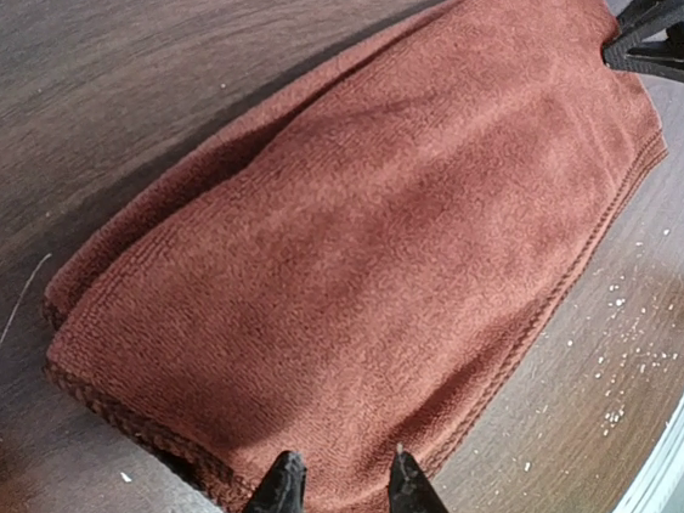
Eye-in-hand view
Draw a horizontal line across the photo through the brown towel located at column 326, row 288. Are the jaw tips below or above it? below
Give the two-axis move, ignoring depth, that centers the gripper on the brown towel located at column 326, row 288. left: 0.6 centimetres and up: 2.8 centimetres
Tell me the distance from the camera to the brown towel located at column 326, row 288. around 12.3 centimetres
